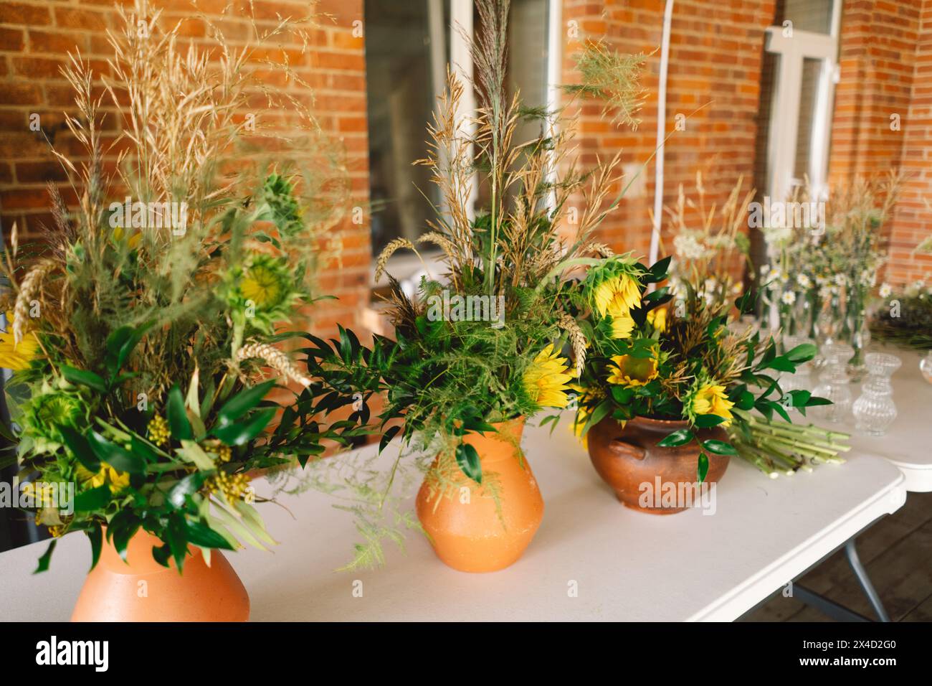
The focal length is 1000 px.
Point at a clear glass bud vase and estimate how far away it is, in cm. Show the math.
Pixel: (876, 395)
Edges: (870, 434), (882, 353)
Size in pixels = √((882 - 870)² + (434 - 353)²) = 82 px
Real size ≈ 15.7 cm
Distance from the camera = focal length × real size / size in pixels = 1000 × 15.7 / 82 = 191.5 cm
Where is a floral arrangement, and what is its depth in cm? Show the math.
Pixel: (684, 366)
Edges: (591, 329), (824, 403)
Size in pixels = √((824 - 591)² + (403 - 329)²) = 244 px
Real size ≈ 36.7 cm
Distance from the camera = focal length × real size / size in pixels = 1000 × 36.7 / 244 = 150.4 cm
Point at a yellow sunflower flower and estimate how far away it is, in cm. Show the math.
Pixel: (548, 379)
Edges: (548, 345), (548, 406)
Size in pixels = 406 - 345 = 61 px
Real size ≈ 7.9 cm
Distance from the camera = focal length × real size / size in pixels = 1000 × 7.9 / 61 = 129.5 cm
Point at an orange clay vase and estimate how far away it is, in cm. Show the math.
Pixel: (160, 588)
Edges: (84, 584), (244, 590)
Size in pixels = √((244 - 84)² + (590 - 584)²) = 160 px
Real size ≈ 18.6 cm
Distance from the camera = focal length × real size / size in pixels = 1000 × 18.6 / 160 = 116.2 cm
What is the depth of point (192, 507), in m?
1.07
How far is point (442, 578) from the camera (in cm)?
139.0
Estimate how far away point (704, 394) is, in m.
1.45
